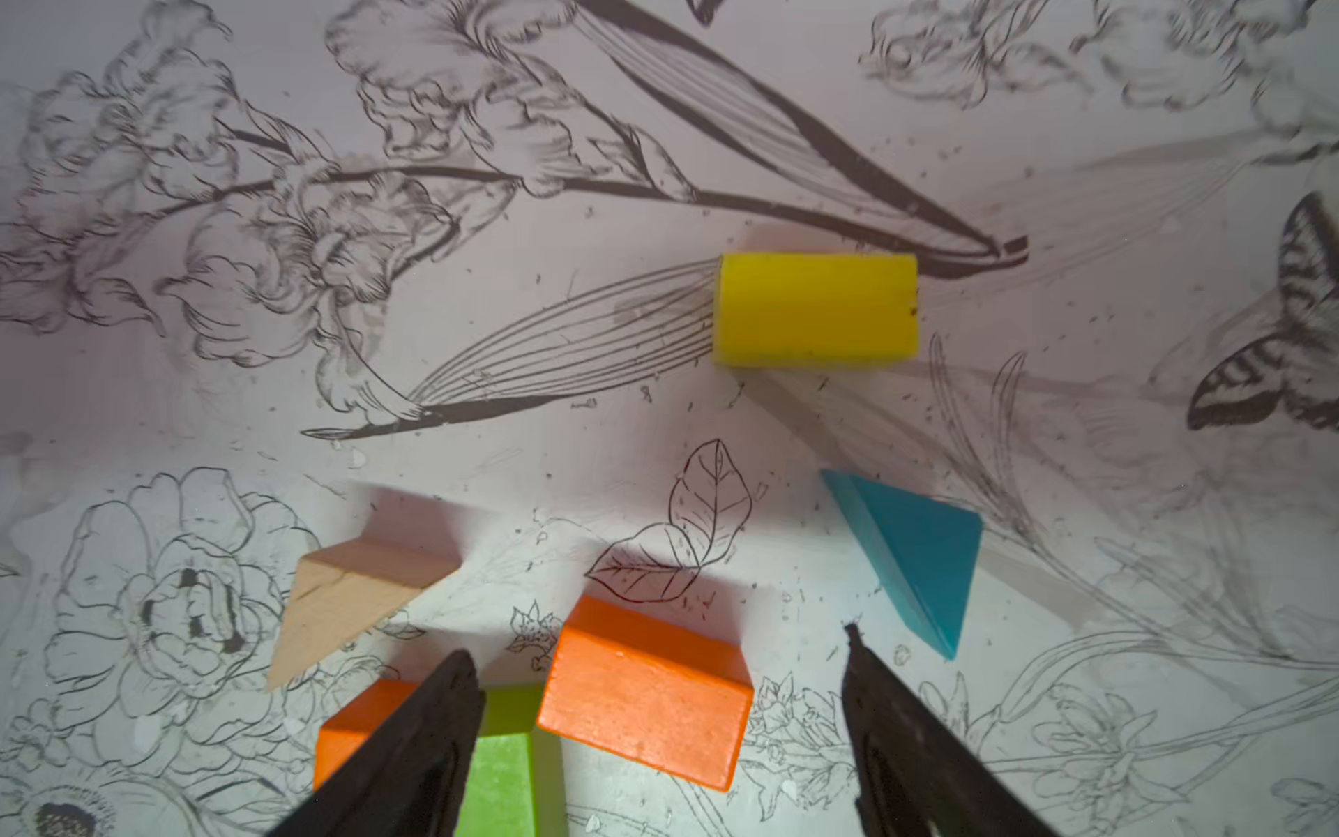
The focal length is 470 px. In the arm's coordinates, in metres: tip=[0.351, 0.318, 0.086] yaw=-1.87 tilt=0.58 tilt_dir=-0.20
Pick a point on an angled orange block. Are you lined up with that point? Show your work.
Angled orange block: at (645, 707)
Spot straight below the gripper: (672, 586)
Gap right in the picture ~ -0.007 m
Gap up in the picture ~ -0.025 m
Picture right, in the arm's axes = (cos(yaw), sin(yaw)) = (cos(-1.87), sin(-1.87)) = (-0.295, -0.956)
Picture up, in the arm's axes = (-sin(yaw), cos(yaw)) = (0.956, -0.295)
Move = gap right * picture right + gap up * picture up = -0.007 * (-0.295, -0.956) + (-0.025) * (0.956, -0.295) = (-0.022, 0.014) m
Goal = tip + move = (0.351, 0.318) + (-0.022, 0.014) = (0.329, 0.332) m
Distance to move = sqrt((-0.022)**2 + 0.014**2) = 0.026 m
Lined up (within 0.02 m)? 0.026 >= 0.02, so no
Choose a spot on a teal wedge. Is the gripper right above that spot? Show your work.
Teal wedge: at (913, 554)
Spot straight below the gripper: (672, 586)
Gap right in the picture ~ 0.072 m
Gap up in the picture ~ 0.017 m
Picture right, in the arm's axes = (cos(yaw), sin(yaw)) = (cos(-1.87), sin(-1.87)) = (-0.295, -0.956)
Picture up, in the arm's axes = (-sin(yaw), cos(yaw)) = (0.956, -0.295)
Move = gap right * picture right + gap up * picture up = 0.072 * (-0.295, -0.956) + 0.017 * (0.956, -0.295) = (-0.005, -0.074) m
Goal = tip + move = (0.351, 0.318) + (-0.005, -0.074) = (0.346, 0.244) m
Distance to move = sqrt((-0.005)**2 + (-0.074)**2) = 0.074 m
Lined up (within 0.02 m)? 0.074 >= 0.02, so no
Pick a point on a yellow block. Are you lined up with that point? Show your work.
Yellow block: at (818, 310)
Spot straight below the gripper: (672, 586)
Gap right in the picture ~ 0.046 m
Gap up in the picture ~ 0.085 m
Picture right, in the arm's axes = (cos(yaw), sin(yaw)) = (cos(-1.87), sin(-1.87)) = (-0.295, -0.956)
Picture up, in the arm's axes = (-sin(yaw), cos(yaw)) = (0.956, -0.295)
Move = gap right * picture right + gap up * picture up = 0.046 * (-0.295, -0.956) + 0.085 * (0.956, -0.295) = (0.068, -0.069) m
Goal = tip + move = (0.351, 0.318) + (0.068, -0.069) = (0.419, 0.249) m
Distance to move = sqrt(0.068**2 + (-0.069)**2) = 0.097 m
Lined up (within 0.02 m)? 0.097 >= 0.02, so no
